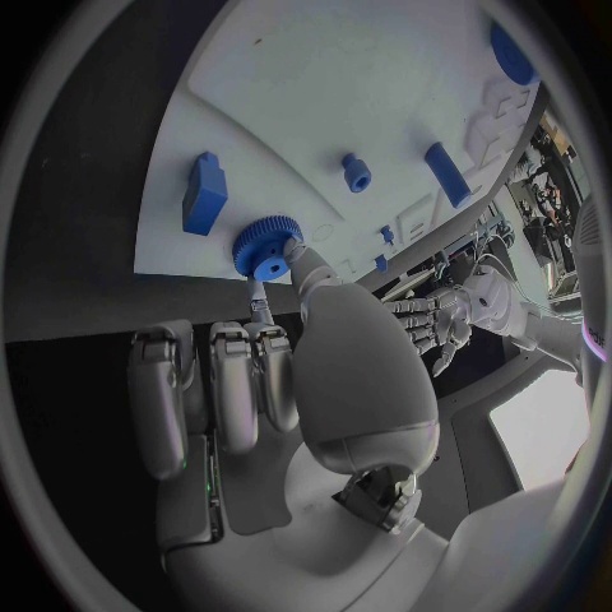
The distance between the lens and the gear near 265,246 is 12 cm.
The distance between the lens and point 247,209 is 10 cm.
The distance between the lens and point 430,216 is 20 cm.
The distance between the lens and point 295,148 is 6 cm.
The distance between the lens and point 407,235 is 23 cm.
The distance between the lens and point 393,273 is 52 cm.
